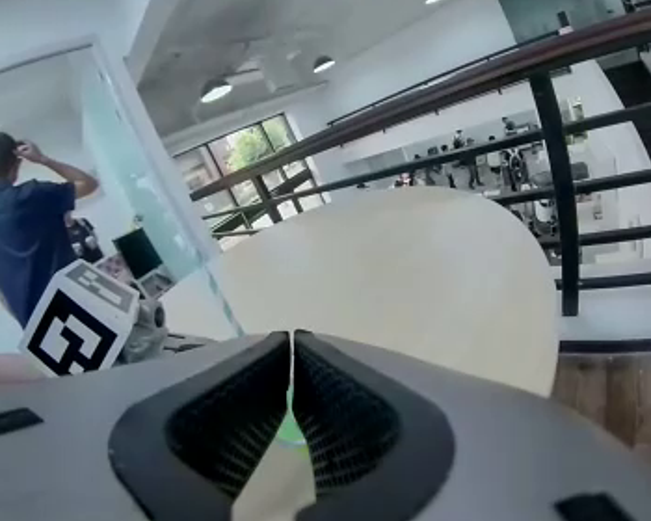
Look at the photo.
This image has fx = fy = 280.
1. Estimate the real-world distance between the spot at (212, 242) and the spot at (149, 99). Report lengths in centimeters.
Around 366.6 cm.
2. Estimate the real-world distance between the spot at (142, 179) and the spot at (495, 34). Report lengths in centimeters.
Around 685.8 cm.
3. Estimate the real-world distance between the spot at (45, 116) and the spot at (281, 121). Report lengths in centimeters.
Around 565.5 cm.
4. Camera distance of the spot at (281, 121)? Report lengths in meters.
Around 6.202 m.
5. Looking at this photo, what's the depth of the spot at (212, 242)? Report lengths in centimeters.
Around 207.1 cm.
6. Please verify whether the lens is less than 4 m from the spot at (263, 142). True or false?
False.
